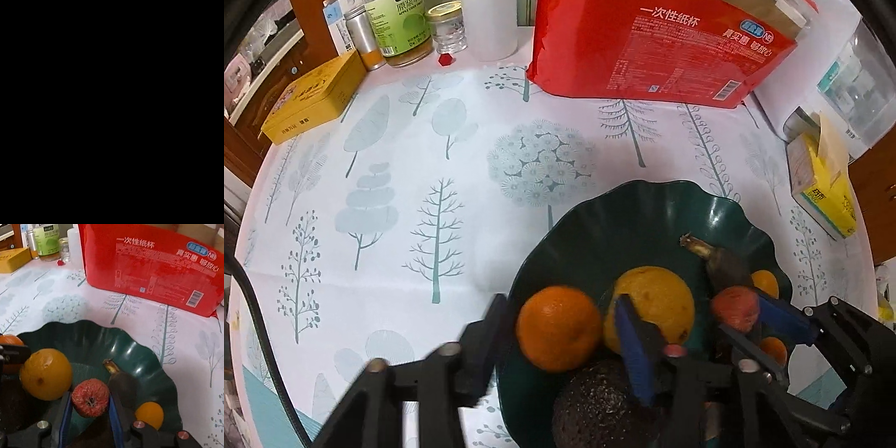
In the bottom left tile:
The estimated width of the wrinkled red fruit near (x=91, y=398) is 0.03 meters.
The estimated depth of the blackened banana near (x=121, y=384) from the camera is 0.14 meters.
